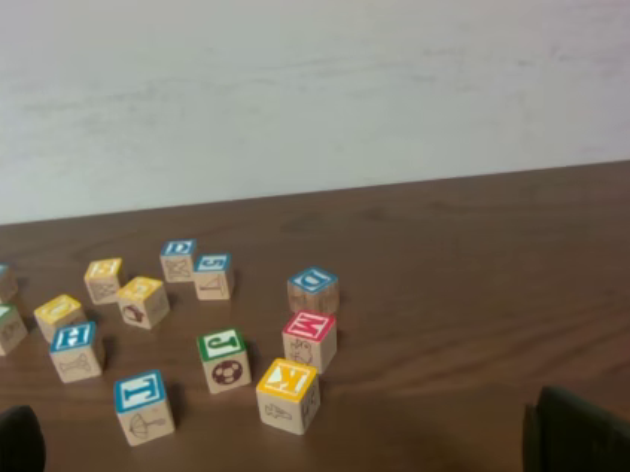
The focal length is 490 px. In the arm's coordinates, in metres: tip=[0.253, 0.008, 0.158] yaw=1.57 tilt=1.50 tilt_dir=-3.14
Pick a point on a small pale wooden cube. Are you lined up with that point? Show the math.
Small pale wooden cube: pixel (142, 297)
Going straight down, the gripper lands: below the picture
Error right in the picture ≈ -0.124 m
Error up in the picture ≈ 0.268 m
Picture right, in the arm's axes = (cos(yaw), sin(yaw)) = (cos(1.57), sin(1.57)) = (0.001, 1.000)
Picture up, in the arm's axes = (-sin(yaw), cos(yaw)) = (-1.000, 0.001)
Move = error right × picture right + error up × picture up = -0.124 × (0.001, 1.000) + 0.268 × (-1.000, 0.001) = (-0.268, -0.124) m
New position = tip + move = (0.253, 0.008) + (-0.268, -0.124) = (-0.015, -0.116) m
Distance to move = √((-0.268)² + (-0.124)²) = 0.295 m
Lined up (within 0.02 m)? 0.295 ≥ 0.02, so no
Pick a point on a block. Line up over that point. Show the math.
Block: pixel (288, 387)
Going straight down, the gripper lands: below the picture
Error right in the picture ≈ -0.007 m
Error up in the picture ≈ 0.155 m
Picture right, in the arm's axes = (cos(yaw), sin(yaw)) = (cos(1.57), sin(1.57)) = (0.001, 1.000)
Picture up, in the arm's axes = (-sin(yaw), cos(yaw)) = (-1.000, 0.001)
Move = error right × picture right + error up × picture up = -0.007 × (0.001, 1.000) + 0.155 × (-1.000, 0.001) = (-0.155, -0.007) m
New position = tip + move = (0.253, 0.008) + (-0.155, -0.007) = (0.098, 0.001) m
Distance to move = √((-0.155)² + (-0.007)²) = 0.155 m
Lined up before the move (within 0.02 m)? 0.155 ≥ 0.02, so no
